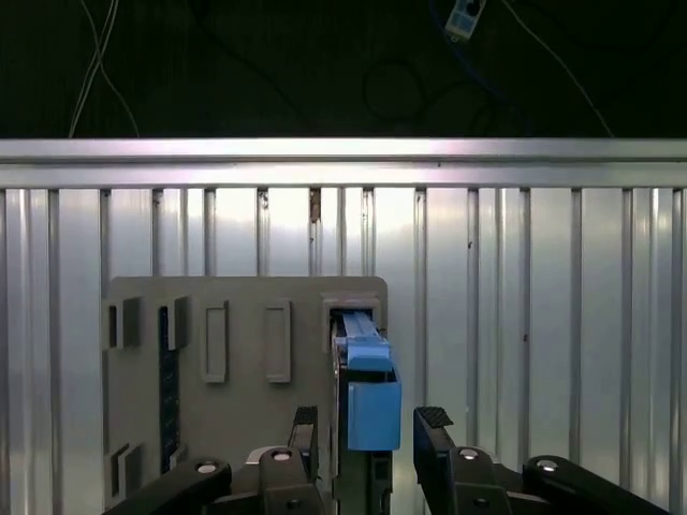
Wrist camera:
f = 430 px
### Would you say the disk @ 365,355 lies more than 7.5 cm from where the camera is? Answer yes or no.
Yes.

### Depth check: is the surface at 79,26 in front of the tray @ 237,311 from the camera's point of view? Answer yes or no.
No.

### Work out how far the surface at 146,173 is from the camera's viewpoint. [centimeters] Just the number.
32.1

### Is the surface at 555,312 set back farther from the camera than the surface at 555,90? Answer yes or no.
No.

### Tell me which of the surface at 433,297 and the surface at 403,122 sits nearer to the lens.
surface at 433,297

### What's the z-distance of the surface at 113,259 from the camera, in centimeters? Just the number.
32.2

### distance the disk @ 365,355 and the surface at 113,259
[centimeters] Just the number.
24.6

